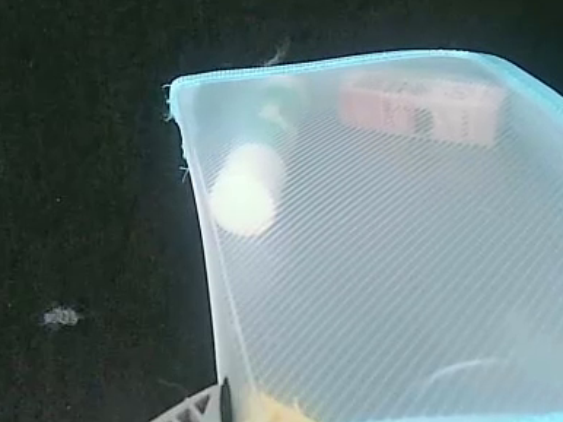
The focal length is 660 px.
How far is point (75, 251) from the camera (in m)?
0.272
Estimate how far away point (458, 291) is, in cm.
19.7
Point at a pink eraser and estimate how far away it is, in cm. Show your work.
Position in the image: (417, 107)
Endpoints: (342, 92), (498, 117)
Span in pixels = sqrt((498 - 342)**2 + (117 - 92)**2) = 158 px
Real span ~ 6.0 cm
Distance from the camera = focal length * real span / span in pixels = 660 * 6.0 / 158 = 25.1 cm
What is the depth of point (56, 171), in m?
0.271
